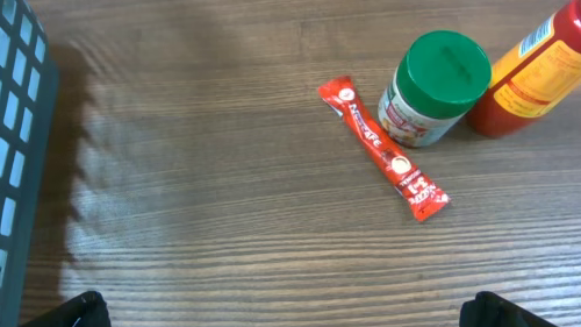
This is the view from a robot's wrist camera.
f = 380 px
**Question:** depth from camera for the green cap at (444, 73)
Round it.
**Answer:** 11 inches

**Question:** Is the width of the green cap at (444, 73) above 1.8 inches? Write 1 for yes and 0 for no.
**Answer:** 1

**Question:** Estimate the camera's range to the bottle at (547, 65). Round it.
**Answer:** 11 inches

